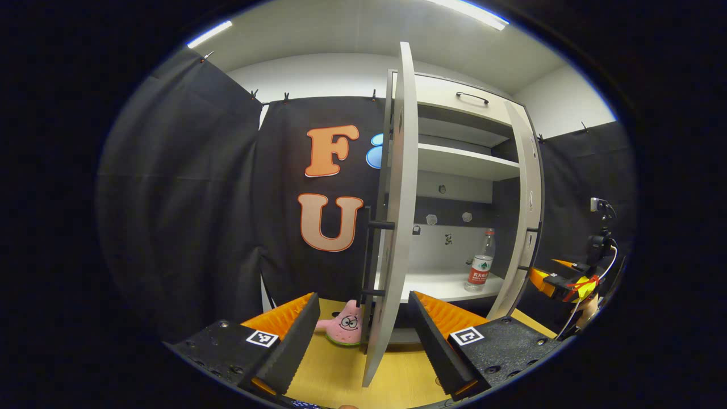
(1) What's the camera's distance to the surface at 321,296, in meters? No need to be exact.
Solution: about 0.90 meters
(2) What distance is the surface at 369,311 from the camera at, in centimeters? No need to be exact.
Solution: about 41 centimeters
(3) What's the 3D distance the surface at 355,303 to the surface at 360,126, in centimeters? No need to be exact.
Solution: about 90 centimeters
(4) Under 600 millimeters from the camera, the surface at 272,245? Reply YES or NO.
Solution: NO
